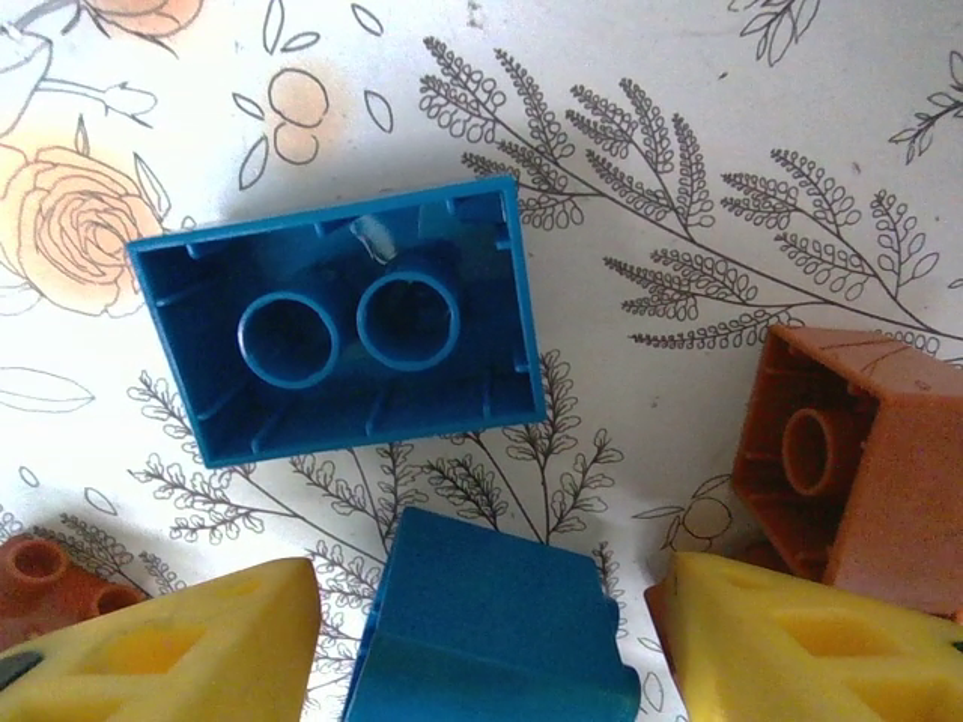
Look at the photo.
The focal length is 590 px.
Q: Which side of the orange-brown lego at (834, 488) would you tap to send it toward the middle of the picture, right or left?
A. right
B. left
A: A
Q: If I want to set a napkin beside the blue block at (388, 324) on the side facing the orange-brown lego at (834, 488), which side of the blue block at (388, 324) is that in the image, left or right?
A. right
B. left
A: A
